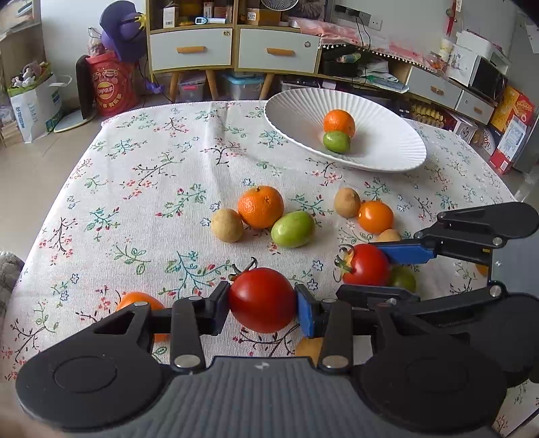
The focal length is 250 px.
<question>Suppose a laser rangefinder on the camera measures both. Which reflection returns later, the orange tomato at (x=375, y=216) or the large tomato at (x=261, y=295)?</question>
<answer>The orange tomato.</answer>
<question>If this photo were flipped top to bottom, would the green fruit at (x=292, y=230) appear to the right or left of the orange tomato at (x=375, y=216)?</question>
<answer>Left.</answer>
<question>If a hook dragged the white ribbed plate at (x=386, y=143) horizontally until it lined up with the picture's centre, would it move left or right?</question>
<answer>Left.</answer>
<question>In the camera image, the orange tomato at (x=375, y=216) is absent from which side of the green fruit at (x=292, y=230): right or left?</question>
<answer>Left.</answer>
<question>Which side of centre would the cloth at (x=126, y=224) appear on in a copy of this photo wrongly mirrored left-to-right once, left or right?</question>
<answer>Right.</answer>
